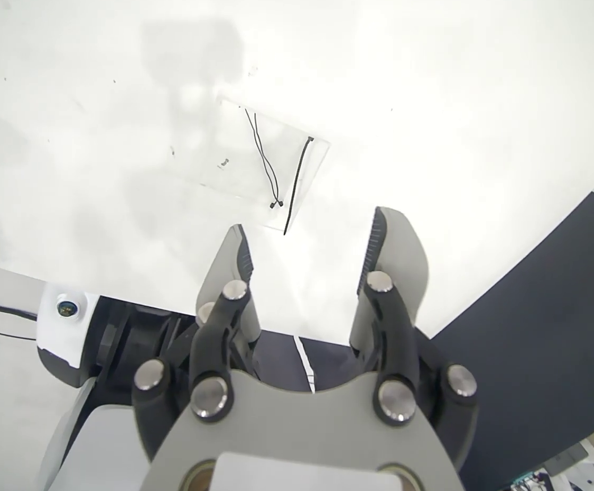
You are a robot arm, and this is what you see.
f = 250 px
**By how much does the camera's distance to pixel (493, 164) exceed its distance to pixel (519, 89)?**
Around 5.3 cm

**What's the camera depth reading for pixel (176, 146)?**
Around 20.0 cm

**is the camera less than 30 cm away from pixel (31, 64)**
Yes

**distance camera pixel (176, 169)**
Around 21.2 cm

